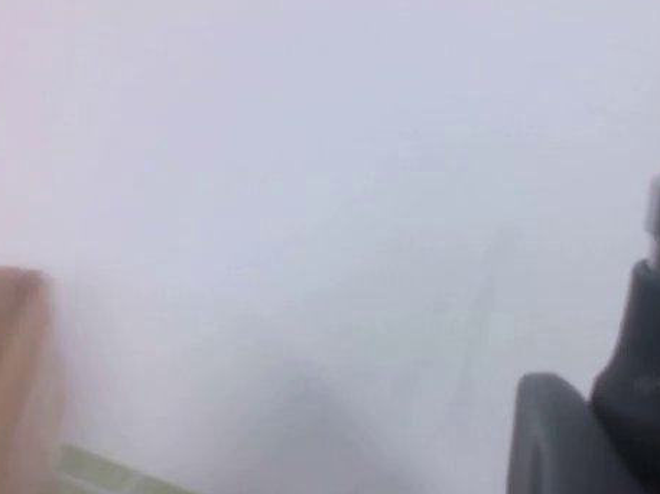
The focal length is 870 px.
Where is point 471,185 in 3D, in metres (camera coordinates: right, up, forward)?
(0.047, 0.020, 0.287)

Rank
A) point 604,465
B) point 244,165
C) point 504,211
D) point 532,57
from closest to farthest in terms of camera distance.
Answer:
point 604,465, point 532,57, point 504,211, point 244,165

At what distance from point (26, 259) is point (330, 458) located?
166mm

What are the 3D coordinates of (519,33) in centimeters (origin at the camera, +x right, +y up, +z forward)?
(5.6, 6.3, 26.1)

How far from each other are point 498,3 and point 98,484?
0.272m

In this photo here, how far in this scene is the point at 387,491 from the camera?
14.12 inches

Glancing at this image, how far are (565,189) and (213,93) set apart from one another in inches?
5.11

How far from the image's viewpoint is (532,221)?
0.283m

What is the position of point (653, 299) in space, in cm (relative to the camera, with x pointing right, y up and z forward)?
(4.0, -0.7, 10.9)

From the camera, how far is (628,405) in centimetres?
10.9

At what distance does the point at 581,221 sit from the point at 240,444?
19.1 centimetres

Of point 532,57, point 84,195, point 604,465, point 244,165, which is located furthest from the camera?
point 84,195

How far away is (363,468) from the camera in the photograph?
1.183 feet

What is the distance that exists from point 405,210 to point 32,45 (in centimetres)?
16.4

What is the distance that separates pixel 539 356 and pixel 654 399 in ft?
0.650

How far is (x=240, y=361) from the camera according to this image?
36.8cm

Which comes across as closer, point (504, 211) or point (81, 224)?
point (504, 211)

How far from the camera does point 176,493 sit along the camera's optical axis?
0.392 m

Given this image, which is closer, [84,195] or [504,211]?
[504,211]

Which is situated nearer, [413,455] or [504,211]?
[504,211]

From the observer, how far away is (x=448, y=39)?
10.67 inches

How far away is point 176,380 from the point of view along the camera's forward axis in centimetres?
39.0

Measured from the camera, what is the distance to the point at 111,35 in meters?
0.327
